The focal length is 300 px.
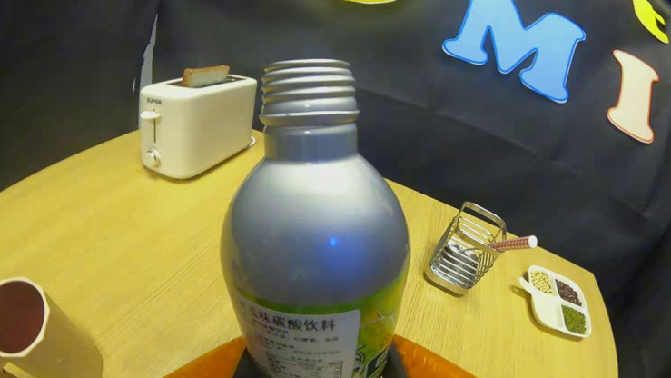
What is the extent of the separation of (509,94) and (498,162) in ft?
0.596

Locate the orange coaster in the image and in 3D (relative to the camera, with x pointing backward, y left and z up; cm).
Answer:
(436, 371), at (-9.5, -4.3, -8.3)

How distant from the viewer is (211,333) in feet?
0.760

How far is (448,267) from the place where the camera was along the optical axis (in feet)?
1.167

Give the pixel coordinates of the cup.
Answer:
(25,328)

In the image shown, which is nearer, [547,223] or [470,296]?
[470,296]

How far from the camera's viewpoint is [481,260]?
0.330m

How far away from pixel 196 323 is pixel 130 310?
7.9 centimetres

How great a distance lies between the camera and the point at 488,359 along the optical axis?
25.5 cm

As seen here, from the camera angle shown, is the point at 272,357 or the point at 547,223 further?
the point at 547,223

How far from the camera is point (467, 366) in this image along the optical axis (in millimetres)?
245

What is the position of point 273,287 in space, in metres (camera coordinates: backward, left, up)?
(-0.076, 0.017, -0.030)

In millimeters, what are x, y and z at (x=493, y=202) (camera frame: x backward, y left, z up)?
(-645, -380, -26)

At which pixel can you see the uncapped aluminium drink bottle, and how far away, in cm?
(314,248), 7.5 cm

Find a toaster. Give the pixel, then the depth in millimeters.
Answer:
(196, 123), 423 millimeters

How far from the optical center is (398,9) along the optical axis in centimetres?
56.4

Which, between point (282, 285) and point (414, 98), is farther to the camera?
point (414, 98)

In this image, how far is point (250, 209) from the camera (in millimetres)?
81

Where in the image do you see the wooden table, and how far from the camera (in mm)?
[136,248], 312 mm

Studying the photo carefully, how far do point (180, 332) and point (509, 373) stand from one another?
0.367m

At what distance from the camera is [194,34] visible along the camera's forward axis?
0.749 metres
